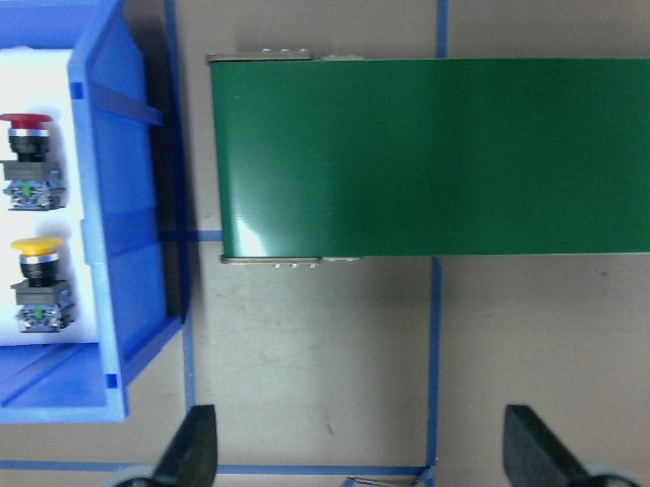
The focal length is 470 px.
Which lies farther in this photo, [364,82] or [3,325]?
[3,325]

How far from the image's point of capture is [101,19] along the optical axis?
319 mm

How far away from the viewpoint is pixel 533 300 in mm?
452

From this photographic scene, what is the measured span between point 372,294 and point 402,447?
0.16 m

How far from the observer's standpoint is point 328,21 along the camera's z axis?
414 mm

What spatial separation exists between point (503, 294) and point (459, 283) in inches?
1.72

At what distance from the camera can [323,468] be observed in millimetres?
476

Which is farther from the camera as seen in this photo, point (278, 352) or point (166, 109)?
point (278, 352)

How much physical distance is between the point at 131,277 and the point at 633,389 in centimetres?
48.2

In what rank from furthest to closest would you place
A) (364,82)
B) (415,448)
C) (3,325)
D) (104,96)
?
(415,448) > (3,325) > (364,82) > (104,96)

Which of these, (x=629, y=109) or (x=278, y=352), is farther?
(x=278, y=352)

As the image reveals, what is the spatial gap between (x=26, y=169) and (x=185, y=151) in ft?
0.41

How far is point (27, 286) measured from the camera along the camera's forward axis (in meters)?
0.39

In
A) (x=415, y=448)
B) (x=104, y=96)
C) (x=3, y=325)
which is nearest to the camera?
(x=104, y=96)

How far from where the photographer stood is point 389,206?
0.37 m

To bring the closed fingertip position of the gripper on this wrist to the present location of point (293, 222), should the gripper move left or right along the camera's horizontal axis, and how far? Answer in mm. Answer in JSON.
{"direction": "left", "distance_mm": 40}

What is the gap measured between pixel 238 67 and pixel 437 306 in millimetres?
277

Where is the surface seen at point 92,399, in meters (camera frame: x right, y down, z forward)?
(-0.165, 0.108, 0.331)

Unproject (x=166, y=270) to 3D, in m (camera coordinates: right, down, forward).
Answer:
(-0.153, 0.024, 0.447)

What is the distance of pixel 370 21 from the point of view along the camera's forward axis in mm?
414

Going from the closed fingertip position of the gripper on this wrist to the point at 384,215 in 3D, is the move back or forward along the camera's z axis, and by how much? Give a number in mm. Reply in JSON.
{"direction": "forward", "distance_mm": 212}

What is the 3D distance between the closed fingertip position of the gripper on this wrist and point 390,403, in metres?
0.33

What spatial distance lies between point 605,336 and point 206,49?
1.516 feet

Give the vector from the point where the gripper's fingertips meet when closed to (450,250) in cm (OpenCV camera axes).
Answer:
(8.5, -5.4, 21.5)

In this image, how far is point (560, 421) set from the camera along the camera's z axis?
0.47m

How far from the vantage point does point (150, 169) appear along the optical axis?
16.48 inches

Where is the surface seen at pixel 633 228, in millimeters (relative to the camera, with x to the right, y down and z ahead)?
(244, -13, 375)
